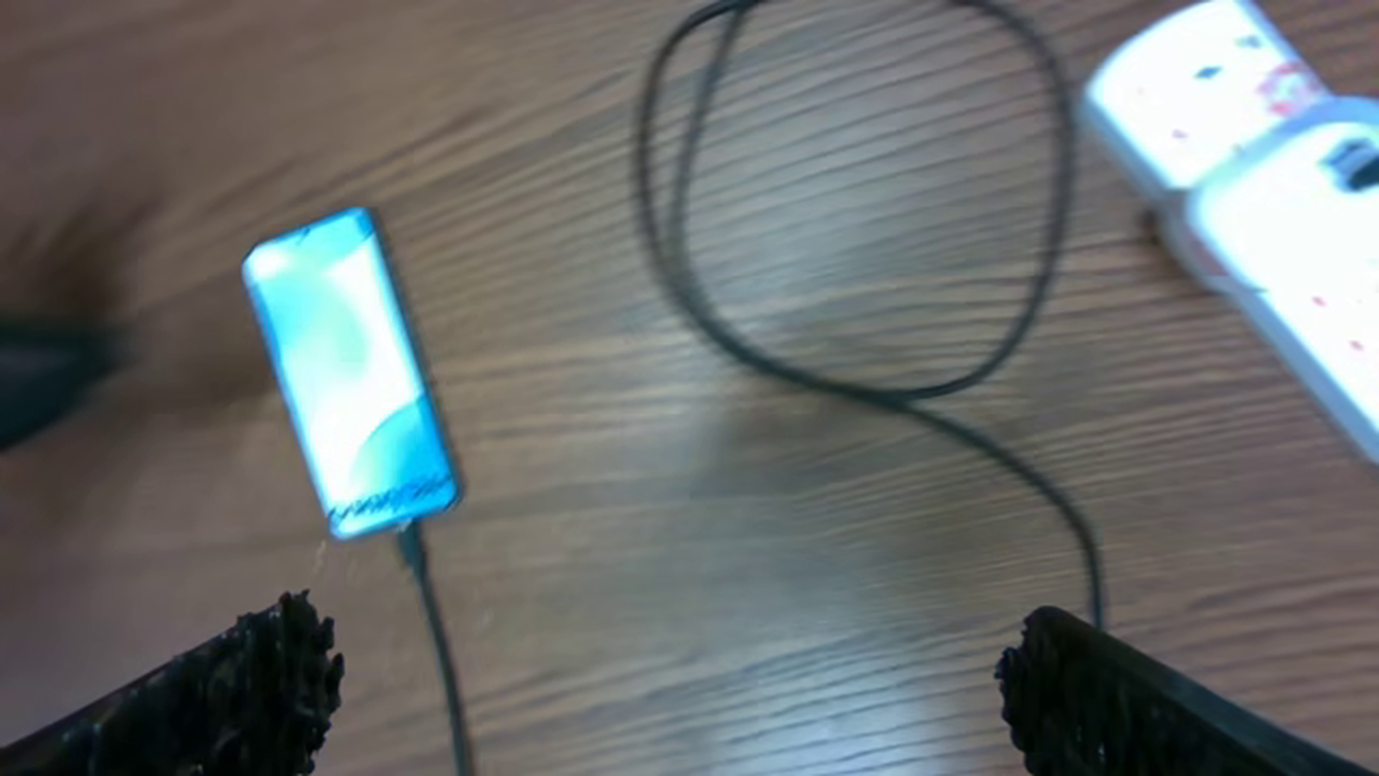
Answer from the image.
Prompt: What's the as-the-crow-flies distance from the phone located at x=350, y=369 to the white socket located at x=1272, y=149 (centimeters)? Roughly is fine. Leave out the unit.
Response: 40

Prompt: Need to know how long the phone is before moving on. Measure in centimeters. Roughly is fine. Leave out the unit.
Response: 16

Prompt: As seen in the photo, which lies farther from the camera: the charger or the white socket?
Response: charger

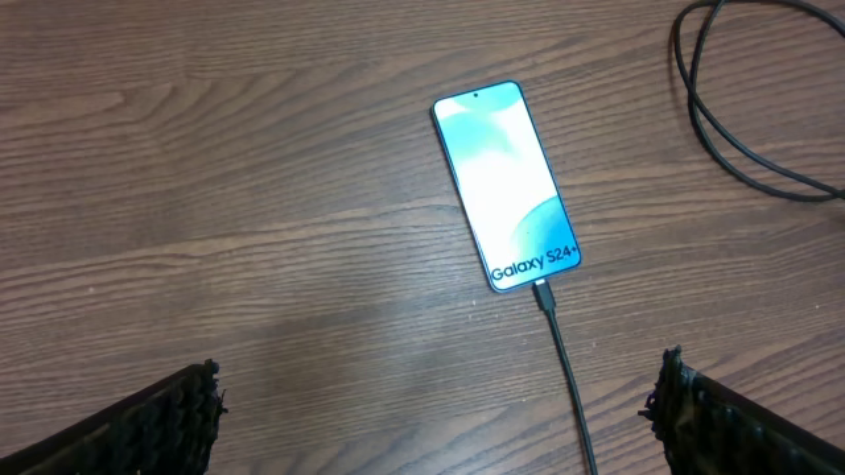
Prompt: What's the as-the-crow-flies distance from the phone located at x=507, y=185 to the charger located at x=560, y=350 (centimeters)? Roughly is fine. Leave out the unit.
Response: 13

